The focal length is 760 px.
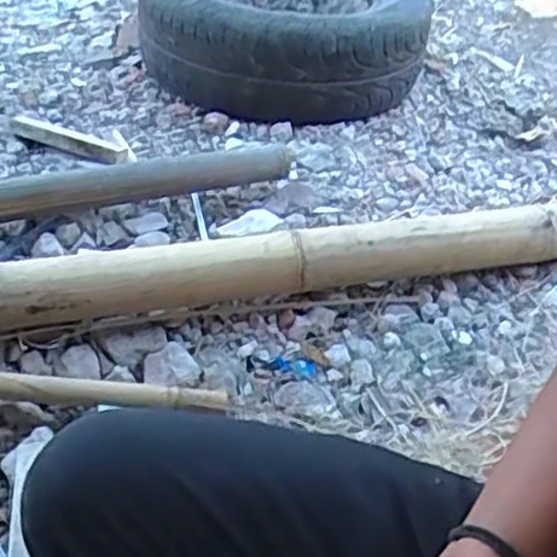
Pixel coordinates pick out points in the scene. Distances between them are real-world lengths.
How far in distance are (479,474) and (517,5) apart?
68.91 inches

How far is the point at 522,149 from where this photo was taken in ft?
5.016

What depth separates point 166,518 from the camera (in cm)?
45.4

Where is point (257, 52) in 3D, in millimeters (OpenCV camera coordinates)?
(-38, -415, 1396)

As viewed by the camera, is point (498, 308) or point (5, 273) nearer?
point (5, 273)

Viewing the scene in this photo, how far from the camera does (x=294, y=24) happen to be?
4.534ft

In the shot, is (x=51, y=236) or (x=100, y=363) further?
(x=51, y=236)

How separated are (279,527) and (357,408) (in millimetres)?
514

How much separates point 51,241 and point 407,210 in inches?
23.55

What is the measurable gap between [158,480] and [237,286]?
0.566 meters

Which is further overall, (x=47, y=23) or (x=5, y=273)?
(x=47, y=23)

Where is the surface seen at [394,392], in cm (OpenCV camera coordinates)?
(15.1, 14.7, 99.1)

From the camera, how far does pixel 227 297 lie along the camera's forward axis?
1.042 m

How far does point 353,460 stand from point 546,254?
77.0 centimetres

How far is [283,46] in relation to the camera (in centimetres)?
139.0

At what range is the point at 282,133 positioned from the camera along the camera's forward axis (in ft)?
4.763

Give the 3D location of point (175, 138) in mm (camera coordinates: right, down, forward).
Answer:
(-195, -266, 1445)

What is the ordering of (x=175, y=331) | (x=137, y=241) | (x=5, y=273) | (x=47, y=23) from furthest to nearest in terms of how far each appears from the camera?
(x=47, y=23), (x=137, y=241), (x=175, y=331), (x=5, y=273)

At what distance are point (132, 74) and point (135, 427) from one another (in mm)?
1248

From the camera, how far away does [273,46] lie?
1.390m

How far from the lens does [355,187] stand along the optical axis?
1354mm

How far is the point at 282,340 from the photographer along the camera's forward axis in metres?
1.050

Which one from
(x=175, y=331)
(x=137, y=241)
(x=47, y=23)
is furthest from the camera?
(x=47, y=23)
